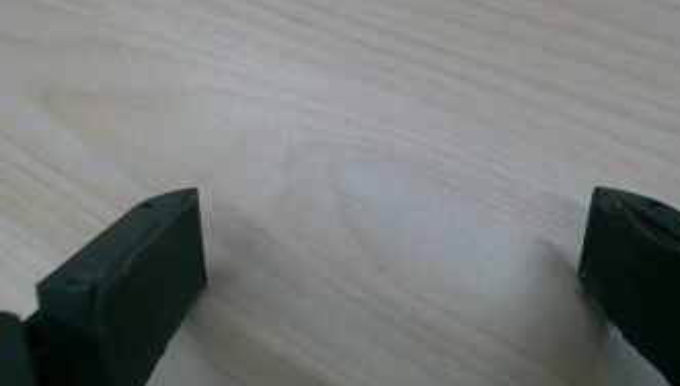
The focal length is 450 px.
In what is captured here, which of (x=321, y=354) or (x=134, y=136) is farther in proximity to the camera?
(x=134, y=136)

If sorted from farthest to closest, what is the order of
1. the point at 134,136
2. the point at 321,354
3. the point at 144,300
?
the point at 134,136 → the point at 321,354 → the point at 144,300

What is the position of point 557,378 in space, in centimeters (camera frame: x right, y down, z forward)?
(4.4, 3.8, 9.0)

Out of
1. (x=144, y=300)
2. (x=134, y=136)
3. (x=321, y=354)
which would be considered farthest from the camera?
(x=134, y=136)

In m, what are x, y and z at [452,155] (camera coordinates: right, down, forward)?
(0.029, -0.010, 0.114)

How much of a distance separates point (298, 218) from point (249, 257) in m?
0.015

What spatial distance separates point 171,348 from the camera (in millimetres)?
96

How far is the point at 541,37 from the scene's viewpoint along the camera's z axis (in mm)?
131

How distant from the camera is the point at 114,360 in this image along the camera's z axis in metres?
0.059

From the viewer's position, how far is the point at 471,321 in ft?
0.313

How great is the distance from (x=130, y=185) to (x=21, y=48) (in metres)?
0.064

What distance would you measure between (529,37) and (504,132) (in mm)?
37

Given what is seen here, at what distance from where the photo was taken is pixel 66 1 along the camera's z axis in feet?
0.474

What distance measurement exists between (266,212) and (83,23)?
9.0 centimetres

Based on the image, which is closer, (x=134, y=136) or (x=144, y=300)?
(x=144, y=300)

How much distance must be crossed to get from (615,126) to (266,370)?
106mm

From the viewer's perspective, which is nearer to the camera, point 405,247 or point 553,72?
point 405,247

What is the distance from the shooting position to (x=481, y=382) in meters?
0.090

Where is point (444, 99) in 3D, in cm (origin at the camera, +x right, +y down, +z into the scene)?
(2.9, -2.6, 12.2)

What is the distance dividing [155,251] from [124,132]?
0.064 metres

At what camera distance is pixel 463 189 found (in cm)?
10.9

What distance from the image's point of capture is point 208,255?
10.5 centimetres

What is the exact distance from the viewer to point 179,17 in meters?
0.139
